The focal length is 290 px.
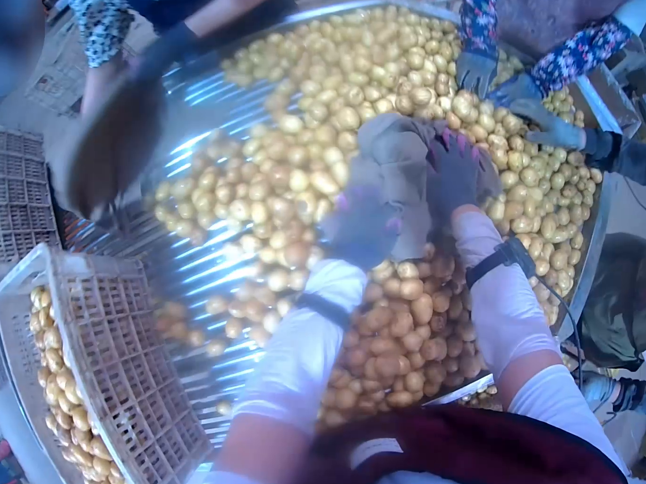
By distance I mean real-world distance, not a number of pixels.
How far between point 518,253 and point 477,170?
0.596ft

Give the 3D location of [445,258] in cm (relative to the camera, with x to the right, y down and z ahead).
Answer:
(22.0, 2.9, 49.2)

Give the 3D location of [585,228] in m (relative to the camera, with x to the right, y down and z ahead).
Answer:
(0.649, -0.037, 0.499)

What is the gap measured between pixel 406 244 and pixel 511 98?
416mm

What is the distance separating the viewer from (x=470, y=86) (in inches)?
19.82

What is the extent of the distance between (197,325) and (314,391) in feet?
1.20

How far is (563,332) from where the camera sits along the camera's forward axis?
438 mm

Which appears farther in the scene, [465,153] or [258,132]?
[258,132]

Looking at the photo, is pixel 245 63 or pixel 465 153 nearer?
pixel 465 153

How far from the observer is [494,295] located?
0.32m

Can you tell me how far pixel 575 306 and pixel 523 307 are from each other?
0.36 m

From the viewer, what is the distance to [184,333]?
0.55 meters

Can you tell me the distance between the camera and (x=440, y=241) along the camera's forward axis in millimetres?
484

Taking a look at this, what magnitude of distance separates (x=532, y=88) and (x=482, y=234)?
0.42m

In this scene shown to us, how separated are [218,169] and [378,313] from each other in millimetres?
423

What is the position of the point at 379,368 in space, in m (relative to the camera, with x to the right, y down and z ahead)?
(0.093, 0.212, 0.448)

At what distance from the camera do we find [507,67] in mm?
567

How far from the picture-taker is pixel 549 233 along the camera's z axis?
47.5 centimetres

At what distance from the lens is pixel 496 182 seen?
0.48 metres

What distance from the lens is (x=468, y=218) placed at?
1.255 ft
